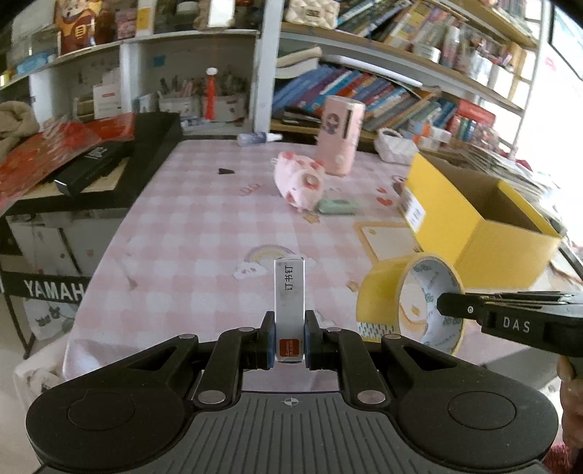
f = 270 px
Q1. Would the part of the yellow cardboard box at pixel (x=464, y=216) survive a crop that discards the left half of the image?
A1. Yes

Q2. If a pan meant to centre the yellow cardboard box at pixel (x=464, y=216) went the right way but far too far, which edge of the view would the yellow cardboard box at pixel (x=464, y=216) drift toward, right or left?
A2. Left

